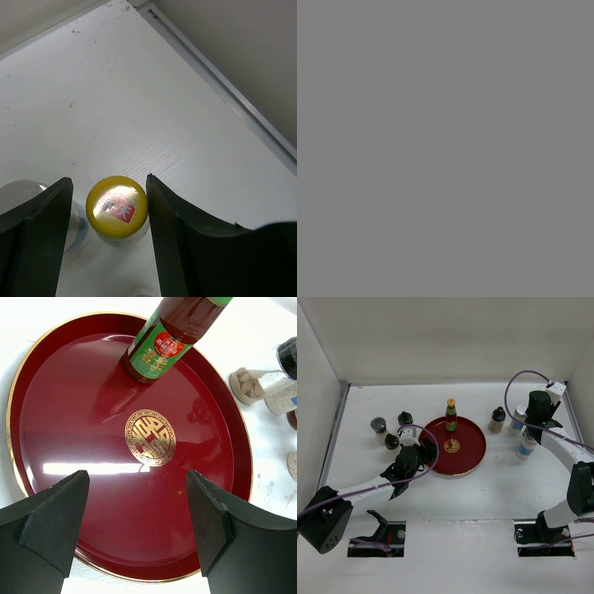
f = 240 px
**How far should you strafe to line up with the grey lid seen at (x=17, y=197) in cm?**
6.4 cm left

**Quick sanity check: is the yellow-capped bottle seen at (x=117, y=207) closer than 7 cm to the end effector tips?**
yep

